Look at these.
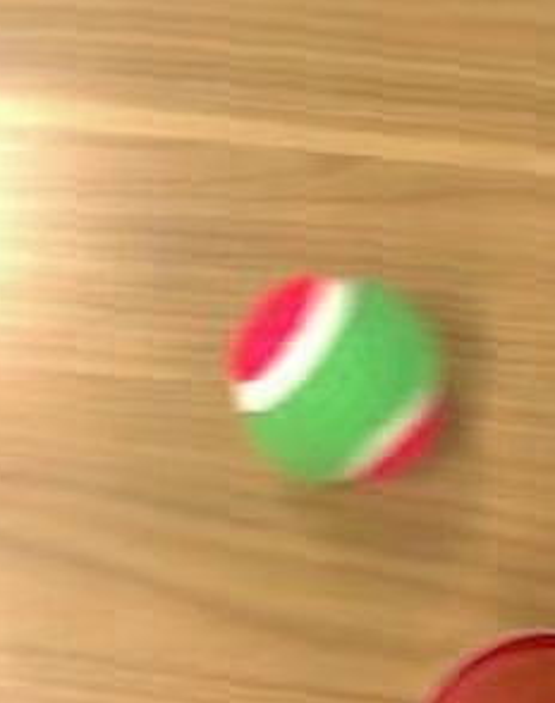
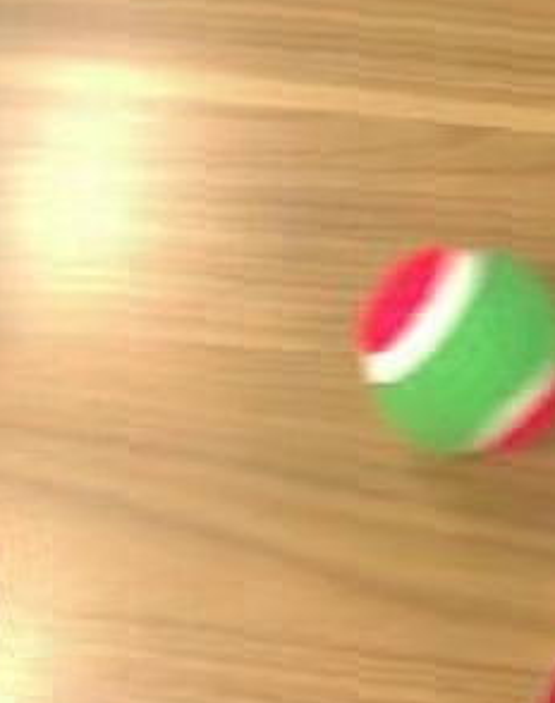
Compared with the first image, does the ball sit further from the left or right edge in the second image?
left
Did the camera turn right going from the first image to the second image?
no
